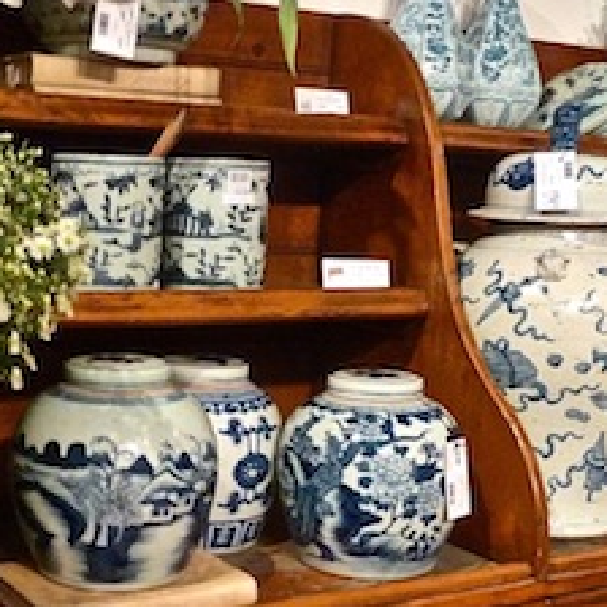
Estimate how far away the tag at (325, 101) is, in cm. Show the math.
Endpoints: (294, 101), (350, 102)
True size: about 8.0 cm
Apparent size = sqrt((350 - 294)^2 + (102 - 101)^2) = 56 px
Focal length: about 1170 px
Depth = focal length * true size / apparent size = 1170 * 8.0 / 56 = 167.1 cm
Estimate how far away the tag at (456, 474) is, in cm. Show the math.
Endpoints: (455, 437), (460, 520)
True size: about 11.0 cm
Apparent size = sqrt((460 - 455)^2 + (520 - 437)^2) = 83 px
Depth = focal length * true size / apparent size = 1170 * 11.0 / 83 = 155.1 cm
